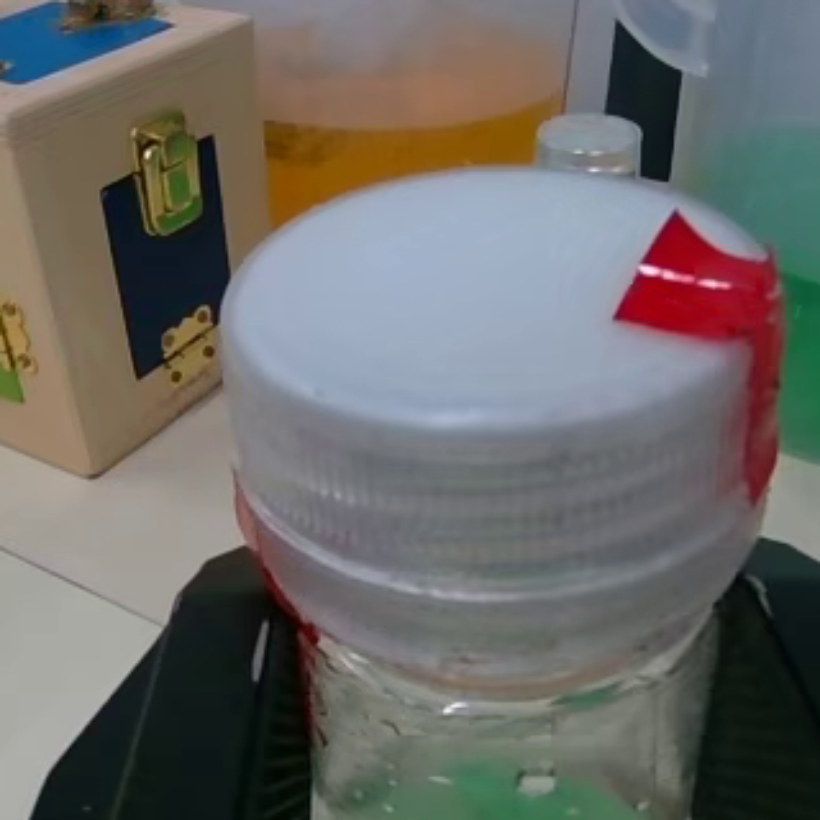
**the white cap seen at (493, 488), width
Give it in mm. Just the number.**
32

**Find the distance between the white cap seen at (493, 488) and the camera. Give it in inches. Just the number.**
2.3

